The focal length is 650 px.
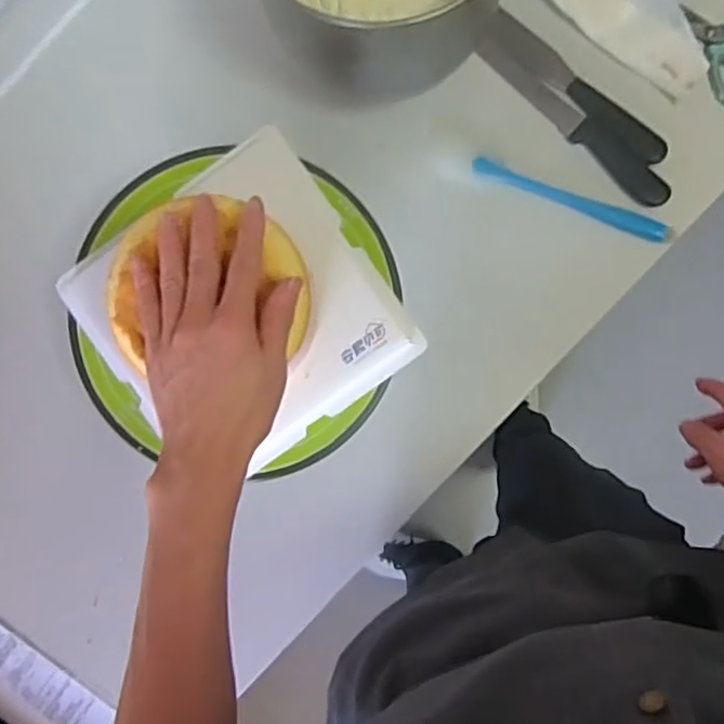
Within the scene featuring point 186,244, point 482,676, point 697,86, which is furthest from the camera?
point 697,86

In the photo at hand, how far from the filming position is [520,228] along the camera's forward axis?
2.362ft

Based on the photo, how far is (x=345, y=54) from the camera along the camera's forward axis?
596 millimetres

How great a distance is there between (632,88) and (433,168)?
219mm

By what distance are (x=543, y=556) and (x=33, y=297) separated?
24.01 inches

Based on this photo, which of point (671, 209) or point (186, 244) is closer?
point (186, 244)

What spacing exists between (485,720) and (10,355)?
2.134 feet

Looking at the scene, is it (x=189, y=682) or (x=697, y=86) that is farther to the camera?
(x=697, y=86)

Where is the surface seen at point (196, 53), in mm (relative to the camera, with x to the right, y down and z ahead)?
(-179, -330, 752)

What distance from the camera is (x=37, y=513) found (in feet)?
2.397

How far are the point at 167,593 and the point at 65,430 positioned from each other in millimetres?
439

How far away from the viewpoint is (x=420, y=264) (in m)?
0.734

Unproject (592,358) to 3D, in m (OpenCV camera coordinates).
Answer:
(0.647, -0.004, 1.838)

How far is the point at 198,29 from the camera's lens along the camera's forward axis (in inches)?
29.58

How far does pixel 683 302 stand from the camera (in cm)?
182.3

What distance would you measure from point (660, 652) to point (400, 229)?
1.661 ft

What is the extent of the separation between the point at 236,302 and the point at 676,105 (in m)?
0.535

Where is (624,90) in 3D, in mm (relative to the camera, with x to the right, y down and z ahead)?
(273, -278, 710)

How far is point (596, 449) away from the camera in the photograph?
6.062 feet

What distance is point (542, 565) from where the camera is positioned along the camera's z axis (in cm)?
51.5

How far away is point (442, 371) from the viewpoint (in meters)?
0.735

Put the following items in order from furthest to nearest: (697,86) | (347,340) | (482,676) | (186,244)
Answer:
(697,86), (347,340), (186,244), (482,676)

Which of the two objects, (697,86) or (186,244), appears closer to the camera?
(186,244)
